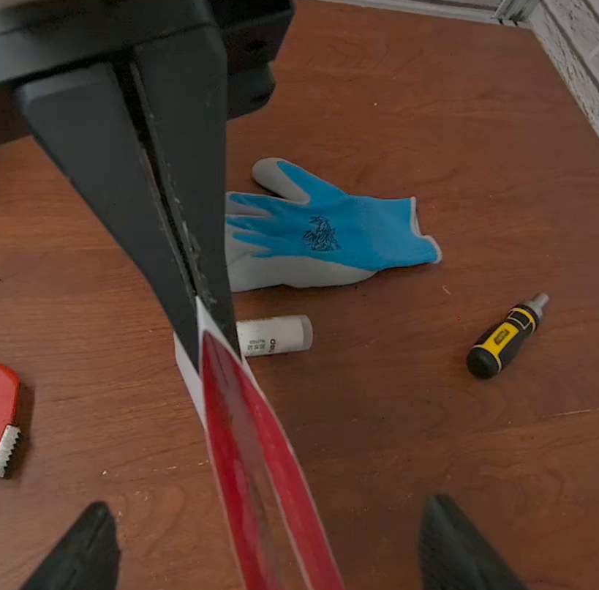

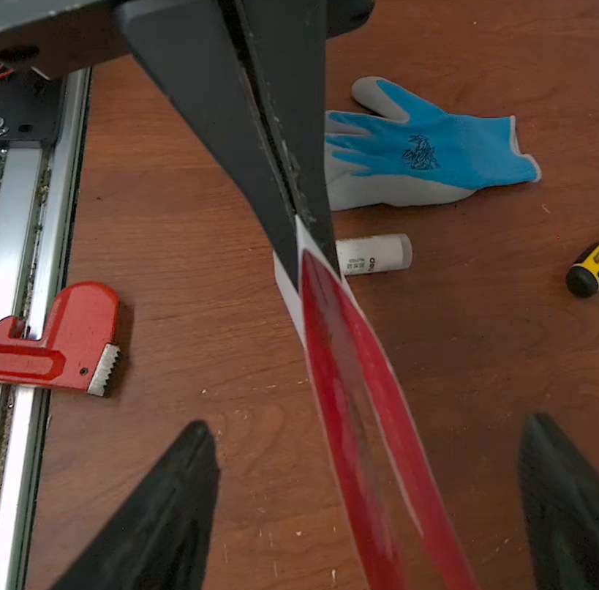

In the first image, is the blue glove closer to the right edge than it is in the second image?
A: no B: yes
A
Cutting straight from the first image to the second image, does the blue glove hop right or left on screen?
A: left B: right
B
